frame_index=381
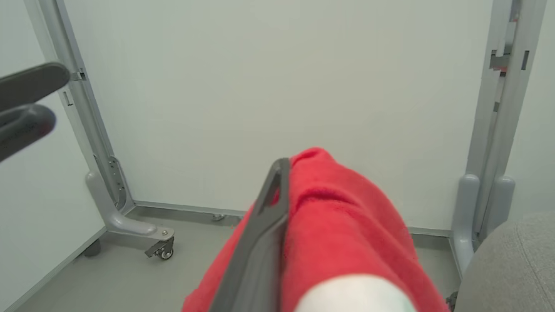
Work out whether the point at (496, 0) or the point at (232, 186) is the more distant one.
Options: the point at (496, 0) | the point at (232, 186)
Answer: the point at (232, 186)
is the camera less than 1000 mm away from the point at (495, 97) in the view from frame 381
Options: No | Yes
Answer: Yes
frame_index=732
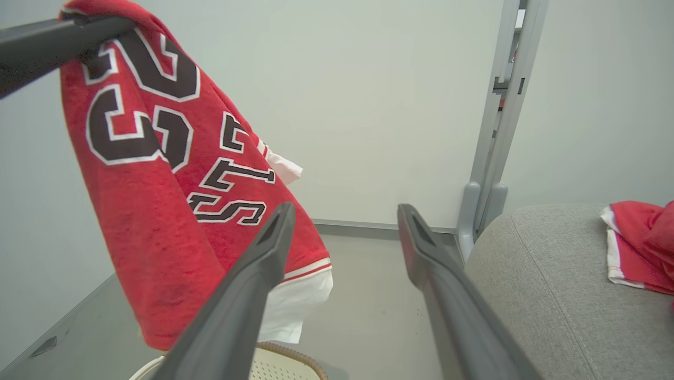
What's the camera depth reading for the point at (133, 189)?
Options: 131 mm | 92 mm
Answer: 131 mm
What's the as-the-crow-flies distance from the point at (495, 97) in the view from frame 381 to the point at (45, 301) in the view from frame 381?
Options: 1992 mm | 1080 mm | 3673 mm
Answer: 1080 mm
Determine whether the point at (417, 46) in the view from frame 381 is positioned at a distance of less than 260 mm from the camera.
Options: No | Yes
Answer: No
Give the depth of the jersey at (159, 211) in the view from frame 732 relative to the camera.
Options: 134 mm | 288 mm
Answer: 134 mm
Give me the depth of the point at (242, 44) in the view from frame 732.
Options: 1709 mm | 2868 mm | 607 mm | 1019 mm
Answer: 607 mm
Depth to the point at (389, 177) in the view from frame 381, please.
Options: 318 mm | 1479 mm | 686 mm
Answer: 686 mm
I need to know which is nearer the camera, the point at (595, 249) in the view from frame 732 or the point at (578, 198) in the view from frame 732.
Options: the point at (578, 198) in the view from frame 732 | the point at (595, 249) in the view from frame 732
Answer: the point at (595, 249) in the view from frame 732
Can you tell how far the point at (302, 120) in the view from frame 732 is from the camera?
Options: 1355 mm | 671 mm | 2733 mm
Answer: 671 mm
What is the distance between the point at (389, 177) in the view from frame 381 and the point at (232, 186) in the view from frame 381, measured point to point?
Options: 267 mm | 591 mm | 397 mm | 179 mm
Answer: 397 mm
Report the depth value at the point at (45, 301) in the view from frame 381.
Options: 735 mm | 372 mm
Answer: 735 mm
